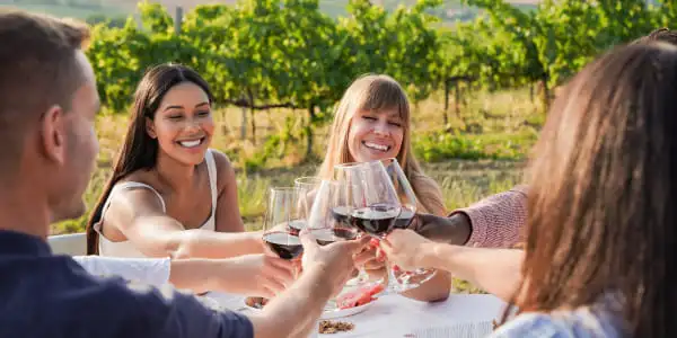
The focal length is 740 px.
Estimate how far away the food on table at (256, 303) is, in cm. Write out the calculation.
Edge pixels: (244, 300), (267, 301)
Actual span ≈ 6.9 cm
Span in pixels = √((267 - 244)² + (301 - 300)²) = 23 px
Depth = focal length · actual span / span in pixels = 740 · 6.9 / 23 = 222.0 cm
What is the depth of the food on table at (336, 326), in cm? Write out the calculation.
Edge pixels: (318, 326), (354, 326)
Actual span ≈ 10.2 cm
Span in pixels = 354 - 318 = 36 px
Depth = focal length · actual span / span in pixels = 740 · 10.2 / 36 = 209.7 cm
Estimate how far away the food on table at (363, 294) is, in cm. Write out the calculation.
Edge pixels: (336, 302), (384, 288)
Actual span ≈ 15.2 cm
Span in pixels = √((384 - 336)² + (302 - 288)²) = 50 px
Depth = focal length · actual span / span in pixels = 740 · 15.2 / 50 = 225.0 cm
